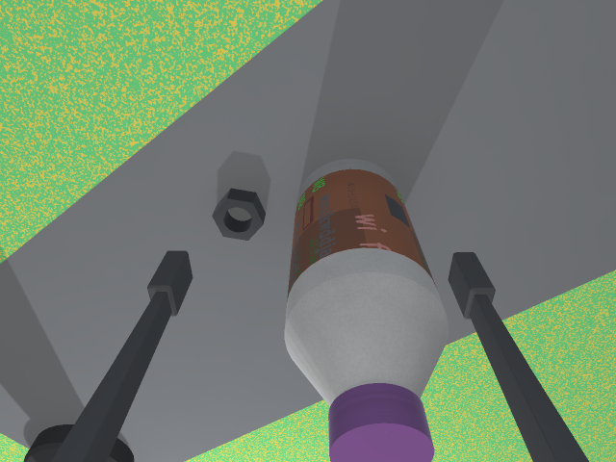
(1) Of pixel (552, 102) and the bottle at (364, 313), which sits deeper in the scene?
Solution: pixel (552, 102)
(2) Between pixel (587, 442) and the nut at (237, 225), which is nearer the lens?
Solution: the nut at (237, 225)
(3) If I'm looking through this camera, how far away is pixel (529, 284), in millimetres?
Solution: 276mm
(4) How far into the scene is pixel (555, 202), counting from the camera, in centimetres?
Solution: 24.4cm
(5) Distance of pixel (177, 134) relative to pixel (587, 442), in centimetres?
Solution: 41.8cm
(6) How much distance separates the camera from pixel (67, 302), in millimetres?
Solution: 292mm
